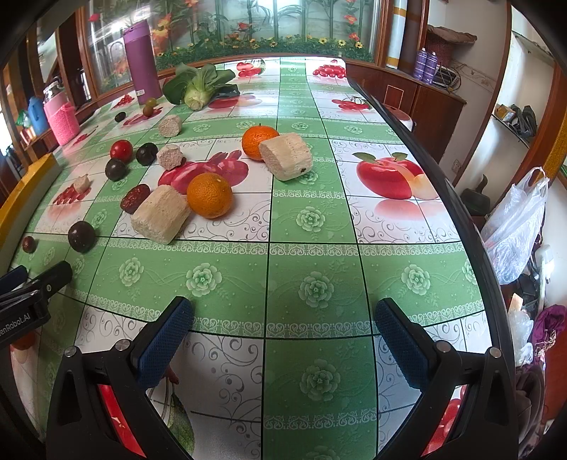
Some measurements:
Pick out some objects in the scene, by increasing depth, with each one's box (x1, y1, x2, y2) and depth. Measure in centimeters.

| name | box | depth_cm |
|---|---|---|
| beige yam chunk | [131, 185, 191, 244] | 12.2 |
| orange fruit | [187, 172, 233, 219] | 13.2 |
| beige yam chunk | [259, 133, 313, 181] | 15.0 |
| dark purple round fruit | [105, 159, 127, 182] | 17.2 |
| orange fruit | [242, 125, 280, 161] | 17.5 |
| beige yam chunk | [157, 144, 183, 170] | 17.8 |
| red cherry tomato | [110, 139, 133, 163] | 18.5 |
| dark purple round fruit | [136, 143, 158, 166] | 18.5 |
| beige yam chunk | [158, 115, 182, 138] | 21.9 |

